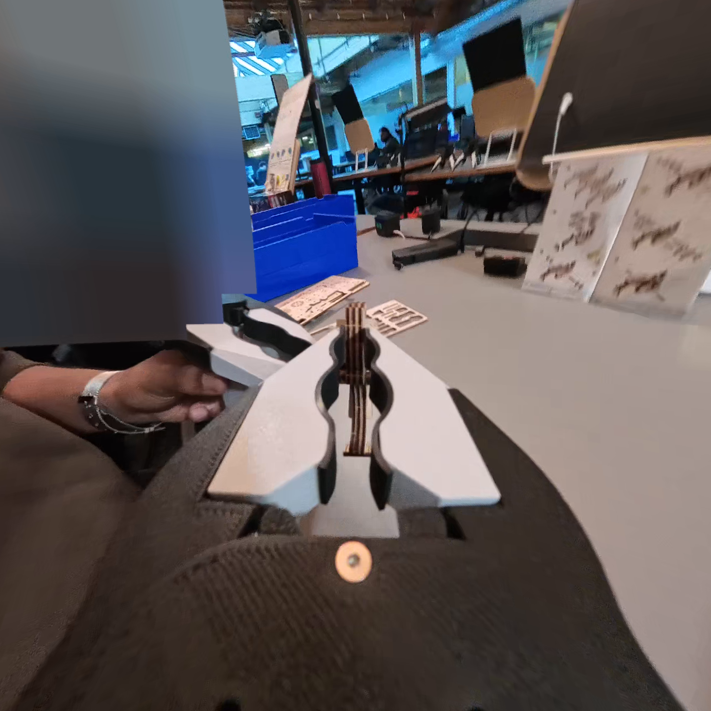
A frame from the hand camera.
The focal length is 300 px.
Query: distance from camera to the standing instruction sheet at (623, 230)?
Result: 35.0 centimetres
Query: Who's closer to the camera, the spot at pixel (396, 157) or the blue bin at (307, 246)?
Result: The blue bin at (307, 246)
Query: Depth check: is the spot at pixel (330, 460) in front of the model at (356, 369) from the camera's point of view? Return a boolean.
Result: True
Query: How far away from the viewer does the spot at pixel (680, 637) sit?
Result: 14.0 centimetres
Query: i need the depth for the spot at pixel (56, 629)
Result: 16.0 centimetres
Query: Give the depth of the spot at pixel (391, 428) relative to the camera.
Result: 8.0 centimetres
